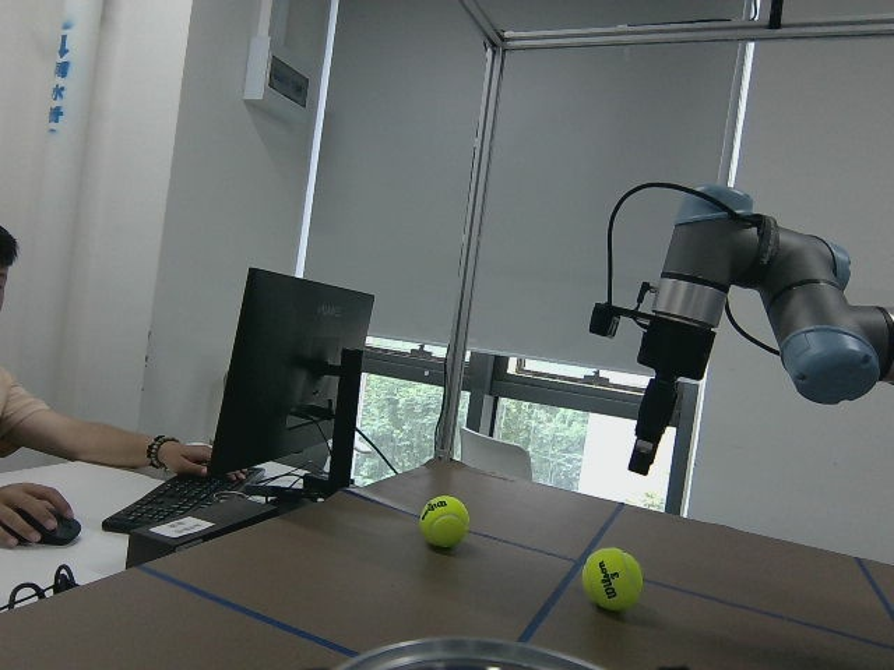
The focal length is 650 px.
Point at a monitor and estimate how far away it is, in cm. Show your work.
Location: (285, 370)
Edges: (281, 457), (306, 280)
Apparent size = √((306 − 281)² + (457 − 280)²) = 179 px
Actual size ≈ 31.3 cm
Distance from the camera = focal length × actual size / apparent size = 650 × 31.3 / 179 = 113.7 cm
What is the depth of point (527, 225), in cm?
253.4
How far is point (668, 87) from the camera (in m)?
2.367
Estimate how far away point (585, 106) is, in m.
2.468
